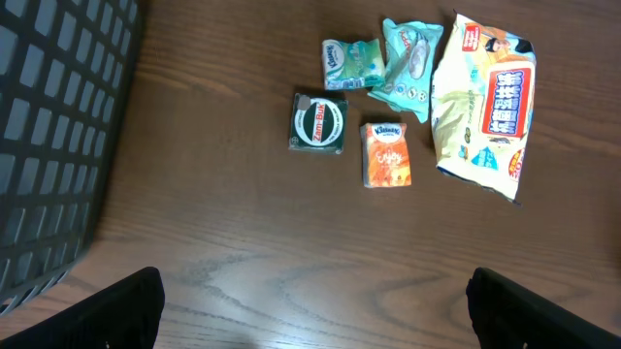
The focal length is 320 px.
<question>How far forward is the orange pack, measured from the fingertips along where the gripper points? No need to be exact.</question>
<answer>Looks like 267 mm.</answer>
<question>How far forward is the large yellow snack bag at (483,77), measured from the fingertips along where the gripper points? No need to be exact.</question>
<answer>Looks like 325 mm.</answer>
<question>How far forward is the teal packet at (412,38), measured from the fingertips along where the gripper points? No need to be exact.</question>
<answer>Looks like 332 mm.</answer>
<question>Am I supposed to move up or down in my camera frame to point at the large yellow snack bag at (483,77)?</question>
<answer>Shift up.</answer>
<question>Shift the hand to face the teal packet at (412,38): how much over and up or down? No need to be exact.</question>
<answer>117 mm to the right and 54 mm up.</answer>
<question>L/R offset to the orange pack from the tips? No need to be exact.</question>
<answer>For the orange pack: 81 mm to the right.</answer>
<question>Side offset from my fingertips to the large yellow snack bag at (483,77)? No need to be exact.</question>
<answer>For the large yellow snack bag at (483,77): 208 mm to the right.</answer>
